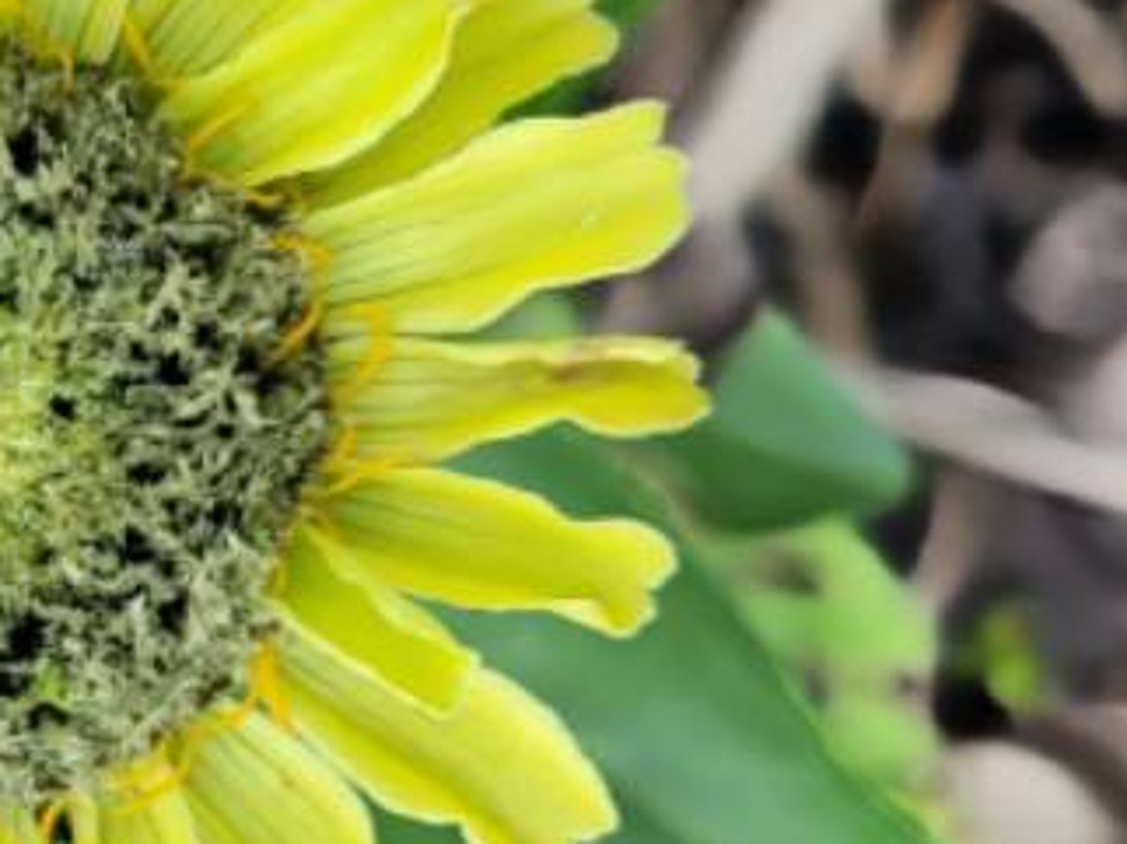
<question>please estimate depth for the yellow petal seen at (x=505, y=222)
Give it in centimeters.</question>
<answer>It's roughly 14 centimeters from the lens.</answer>
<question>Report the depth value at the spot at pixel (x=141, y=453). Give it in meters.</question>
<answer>The spot at pixel (x=141, y=453) sits about 0.14 meters away.</answer>
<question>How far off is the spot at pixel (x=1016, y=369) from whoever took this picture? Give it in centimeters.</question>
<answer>Approximately 20 centimeters.</answer>
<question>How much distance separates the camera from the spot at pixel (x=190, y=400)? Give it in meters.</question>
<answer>I'd say 0.14 meters.</answer>
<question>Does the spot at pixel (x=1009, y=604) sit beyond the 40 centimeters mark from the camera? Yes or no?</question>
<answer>no</answer>
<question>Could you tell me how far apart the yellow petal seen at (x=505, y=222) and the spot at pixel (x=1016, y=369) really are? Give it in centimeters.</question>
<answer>I get 7 centimeters.</answer>
